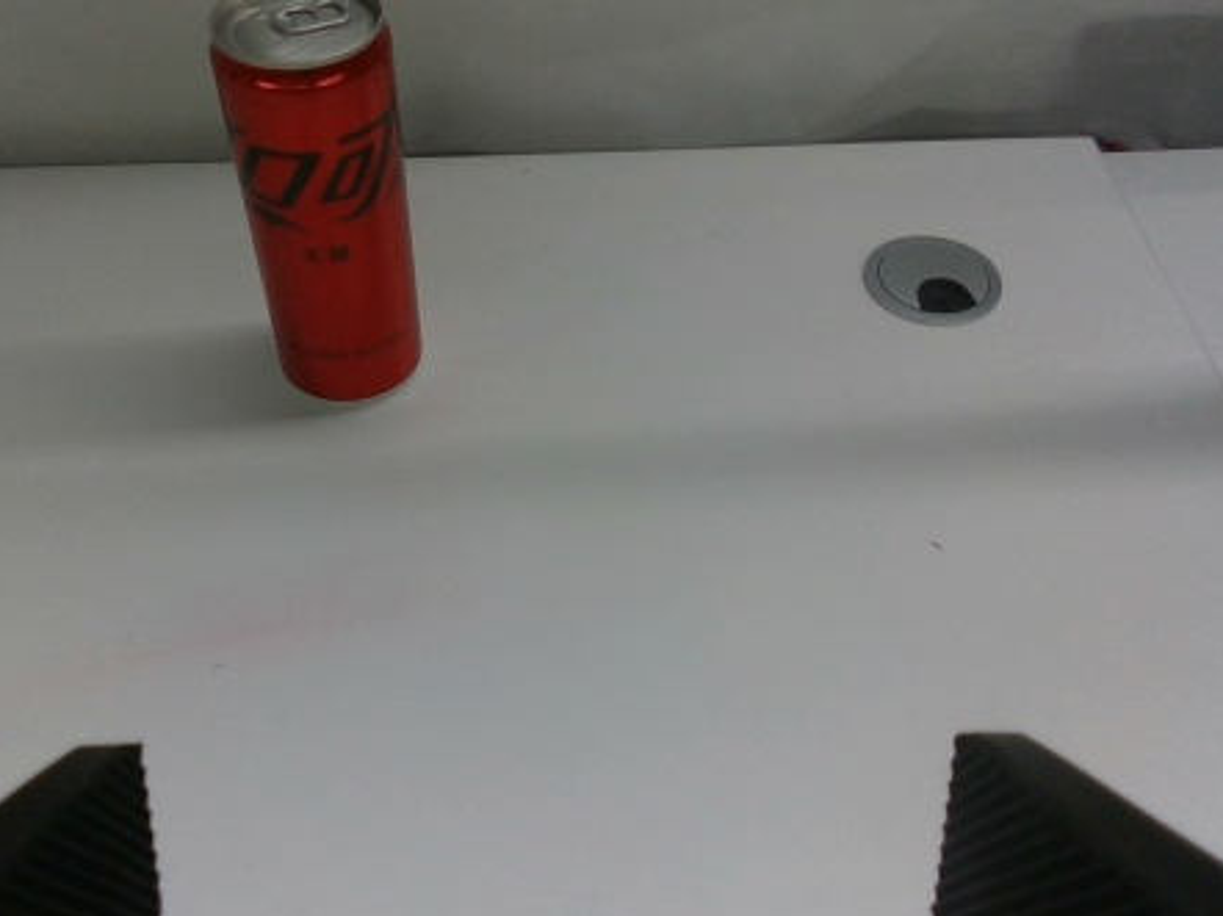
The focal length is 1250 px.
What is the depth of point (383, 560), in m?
0.436
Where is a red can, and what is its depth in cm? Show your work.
Location: (319, 192)
Endpoints: (244, 206), (406, 188)
Size in the image = √((406 - 244)² + (206 - 188)²) = 163 px
Physical size ≈ 5.5 cm
Depth = focal length · physical size / size in the image = 1250 · 5.5 / 163 = 42.2 cm
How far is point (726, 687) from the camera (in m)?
0.400
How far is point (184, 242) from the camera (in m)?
0.561
